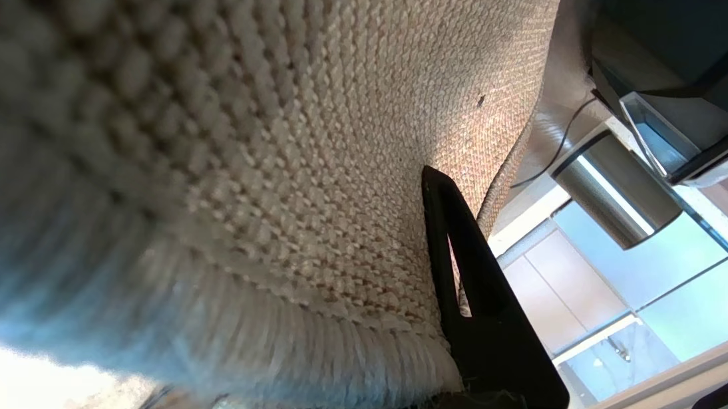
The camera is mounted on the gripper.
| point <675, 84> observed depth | 38.2 cm |
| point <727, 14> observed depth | 32.2 cm |
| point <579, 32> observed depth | 52.6 cm |
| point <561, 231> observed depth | 239.2 cm |
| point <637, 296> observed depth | 223.7 cm |
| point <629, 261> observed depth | 224.3 cm |
